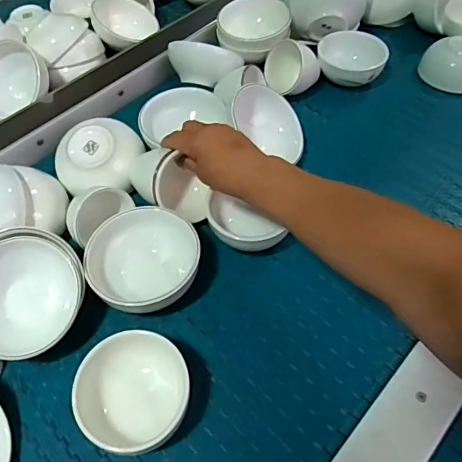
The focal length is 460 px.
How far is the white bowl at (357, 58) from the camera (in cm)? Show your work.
Edge pixels: (316, 56), (389, 56)
Actual span ~ 11.1 cm
Span in pixels = 389 - 316 = 73 px
Depth = focal length * actual span / span in pixels = 460 * 11.1 / 73 = 69.9 cm
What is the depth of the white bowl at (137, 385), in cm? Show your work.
Edge pixels: (130, 330), (130, 456)
Actual span ~ 11.3 cm
Span in pixels = 456 - 330 = 126 px
Depth = focal length * actual span / span in pixels = 460 * 11.3 / 126 = 41.3 cm
